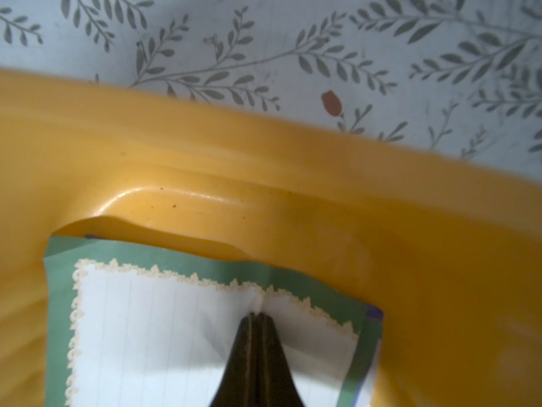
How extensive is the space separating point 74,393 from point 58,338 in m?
0.024

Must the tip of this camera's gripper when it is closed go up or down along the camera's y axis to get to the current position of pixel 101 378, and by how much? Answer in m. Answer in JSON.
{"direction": "down", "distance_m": 0.020}

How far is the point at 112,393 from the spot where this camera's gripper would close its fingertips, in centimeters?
7.0

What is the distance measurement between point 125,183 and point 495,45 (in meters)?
0.147

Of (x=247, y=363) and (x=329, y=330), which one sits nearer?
(x=247, y=363)

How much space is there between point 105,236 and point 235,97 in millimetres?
76

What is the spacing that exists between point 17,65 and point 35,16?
0.78 inches

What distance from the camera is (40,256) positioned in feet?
0.288

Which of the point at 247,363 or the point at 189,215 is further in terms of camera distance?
the point at 189,215

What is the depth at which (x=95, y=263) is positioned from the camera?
0.090m

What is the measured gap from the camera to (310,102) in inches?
3.49

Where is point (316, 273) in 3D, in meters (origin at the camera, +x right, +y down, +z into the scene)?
(0.018, 0.026, 0.094)

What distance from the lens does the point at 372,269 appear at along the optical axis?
9.4 centimetres

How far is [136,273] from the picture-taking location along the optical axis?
3.60 inches

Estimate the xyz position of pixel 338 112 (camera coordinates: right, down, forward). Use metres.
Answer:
(0.026, -0.033, 0.089)

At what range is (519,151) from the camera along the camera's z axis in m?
0.089

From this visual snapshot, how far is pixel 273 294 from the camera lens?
3.71 inches

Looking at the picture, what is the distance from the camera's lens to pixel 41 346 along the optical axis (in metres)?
0.093

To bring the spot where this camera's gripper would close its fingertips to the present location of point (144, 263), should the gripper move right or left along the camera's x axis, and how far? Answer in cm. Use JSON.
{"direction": "left", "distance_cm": 4.8}

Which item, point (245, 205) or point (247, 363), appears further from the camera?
point (245, 205)

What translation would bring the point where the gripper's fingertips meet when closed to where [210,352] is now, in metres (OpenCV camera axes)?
(-0.022, 0.009, 0.000)

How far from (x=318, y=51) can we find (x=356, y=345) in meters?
0.109

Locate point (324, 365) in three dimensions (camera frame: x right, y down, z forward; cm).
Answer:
(2.2, 6.2, 9.6)

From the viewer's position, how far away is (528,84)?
0.087 meters

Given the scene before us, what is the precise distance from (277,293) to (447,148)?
84 mm
